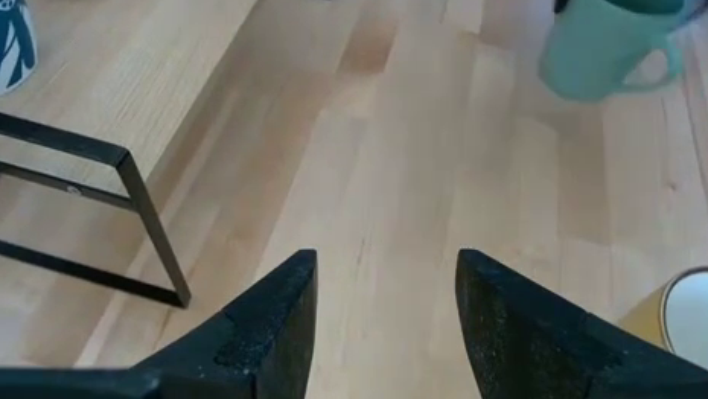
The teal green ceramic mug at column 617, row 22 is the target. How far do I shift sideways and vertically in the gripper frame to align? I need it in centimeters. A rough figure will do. 20 right / 4 up
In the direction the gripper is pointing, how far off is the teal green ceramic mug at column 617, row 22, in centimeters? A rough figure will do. 30
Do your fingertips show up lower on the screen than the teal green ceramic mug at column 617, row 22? yes
